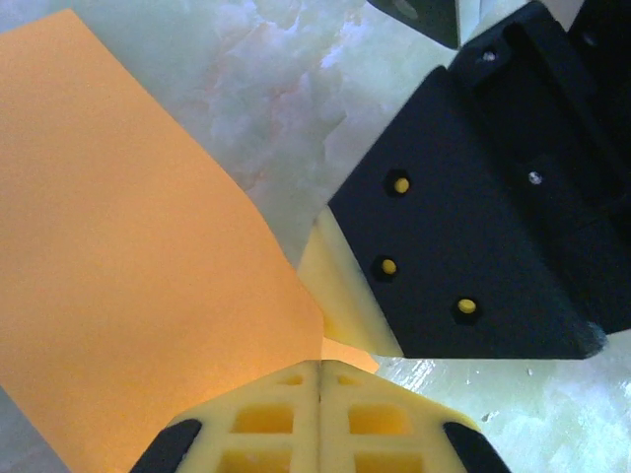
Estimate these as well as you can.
Out of the point at [374, 104] and the paper seen at [129, 277], the one further from the camera is the point at [374, 104].
Of the point at [290, 151] and the point at [365, 170], the more remote from the camera is the point at [290, 151].
When the point at [336, 165] and the point at [512, 148] are compared by camera distance, the farther is the point at [336, 165].
From the lens, the point at [50, 142] is about 15 centimeters away.
